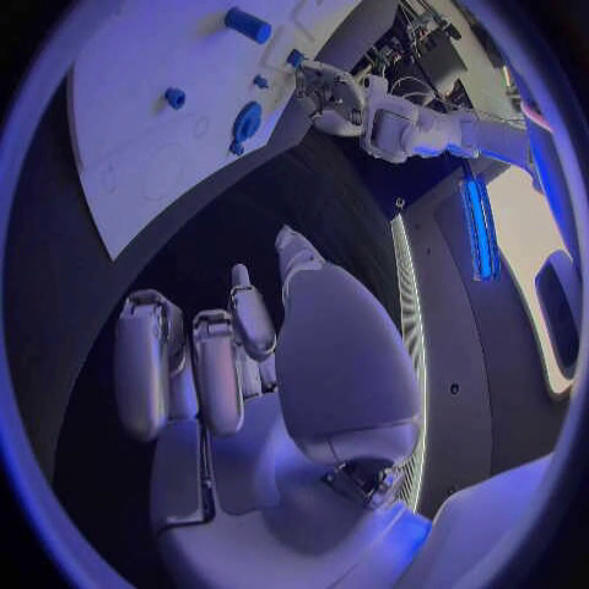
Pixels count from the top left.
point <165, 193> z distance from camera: 16.1 cm
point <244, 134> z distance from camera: 21.5 cm
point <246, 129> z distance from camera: 20.9 cm
